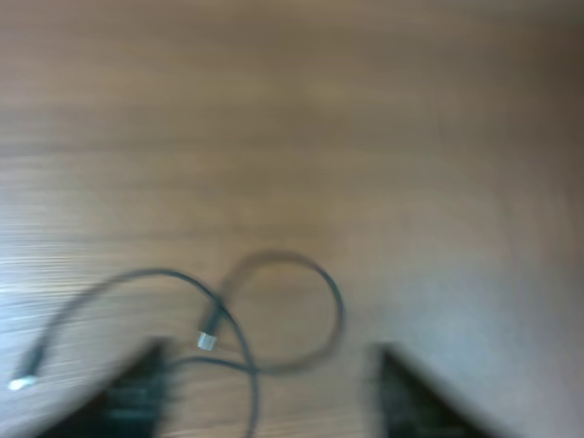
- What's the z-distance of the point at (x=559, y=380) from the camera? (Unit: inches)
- approx. 17.5 in
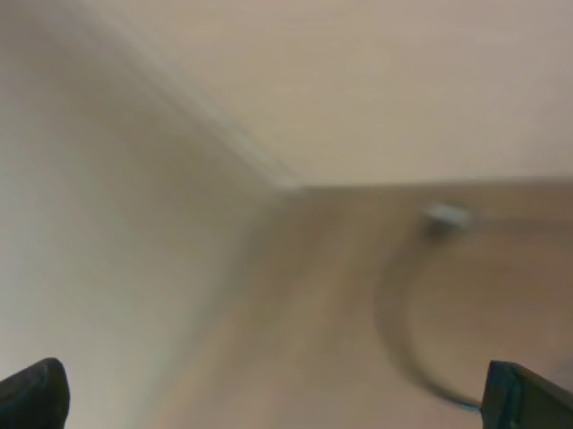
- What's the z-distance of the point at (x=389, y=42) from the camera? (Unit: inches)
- approx. 11.0 in
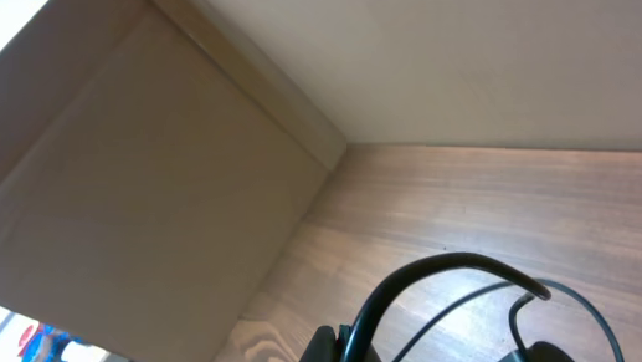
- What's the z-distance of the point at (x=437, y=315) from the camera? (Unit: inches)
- approx. 26.5 in
